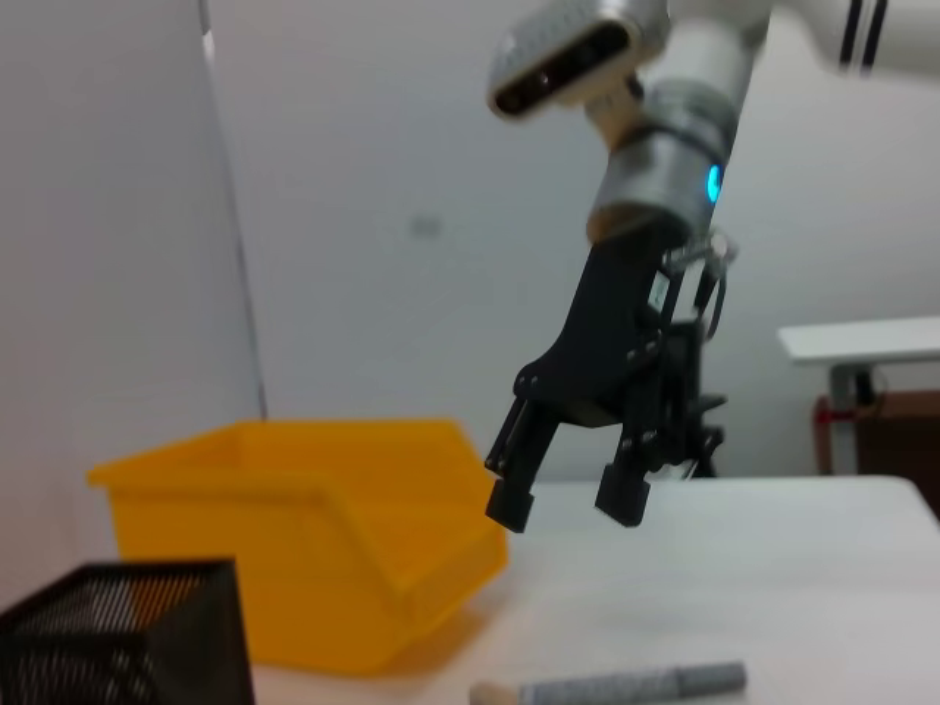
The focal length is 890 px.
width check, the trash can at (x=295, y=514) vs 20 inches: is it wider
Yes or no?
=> No.
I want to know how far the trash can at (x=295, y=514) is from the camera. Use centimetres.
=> The trash can at (x=295, y=514) sits about 47.7 centimetres away.
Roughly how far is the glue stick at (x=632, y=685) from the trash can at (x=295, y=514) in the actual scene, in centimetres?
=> Roughly 19.0 centimetres.
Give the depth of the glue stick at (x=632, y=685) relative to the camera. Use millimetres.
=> Approximately 433 millimetres.
